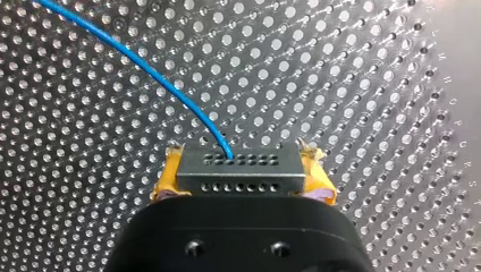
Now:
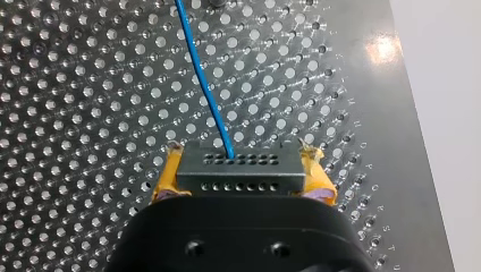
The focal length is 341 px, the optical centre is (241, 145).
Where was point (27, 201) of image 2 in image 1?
[121, 170]
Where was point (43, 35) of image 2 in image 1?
[122, 11]
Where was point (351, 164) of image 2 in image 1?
[437, 121]
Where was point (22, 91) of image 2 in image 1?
[106, 68]
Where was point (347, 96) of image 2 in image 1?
[436, 50]
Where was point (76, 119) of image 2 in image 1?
[160, 92]
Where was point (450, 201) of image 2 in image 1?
out of view
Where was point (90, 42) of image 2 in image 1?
[167, 14]
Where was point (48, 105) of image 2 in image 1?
[132, 80]
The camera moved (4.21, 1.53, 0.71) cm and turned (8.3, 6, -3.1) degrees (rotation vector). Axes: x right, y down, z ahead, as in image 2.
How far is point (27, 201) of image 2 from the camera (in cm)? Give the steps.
Match in image 1: (121, 170)
Lens distortion: small
Corrected for the turn = (121, 170) rotated by (-8.3, -6, 3.1) degrees = (73, 215)
Shift in x = 73 - 27 = 46 px
Pixels from centre = 73 - 241 = -168 px
Depth = (focal length * move right - pixels from centre * move ahead) / shift = (341 * 4.21 - (-168) * 0.71) / 46 = (1435.61 - (-119.28)) / 46 = 1554.89 / 46 = 33.8 cm
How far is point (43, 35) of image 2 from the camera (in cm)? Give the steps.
Match in image 1: (122, 11)
Lens distortion: small
Corrected for the turn = (122, 11) rotated by (-8.3, -6, 3.1) degrees = (93, 54)
Shift in x = 93 - 43 = 50 px
Pixels from centre = 93 - 241 = -148 px
Depth = (focal length * move right - pixels from centre * move ahead) / shift = (341 * 4.21 - (-148) * 0.71) / 50 = (1435.61 - (-105.08)) / 50 = 1540.69 / 50 = 30.8 cm
